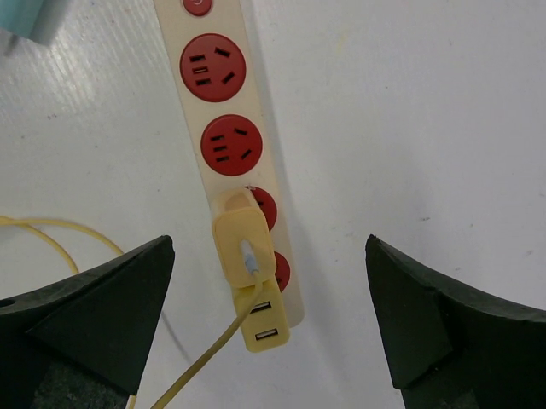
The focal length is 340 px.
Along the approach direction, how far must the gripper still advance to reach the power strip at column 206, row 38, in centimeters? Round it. Approximately 10 centimeters
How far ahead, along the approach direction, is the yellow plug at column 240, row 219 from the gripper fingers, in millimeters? Approximately 16 millimeters
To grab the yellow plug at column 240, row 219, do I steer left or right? Left
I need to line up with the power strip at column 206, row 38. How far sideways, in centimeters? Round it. 4 centimeters to the left
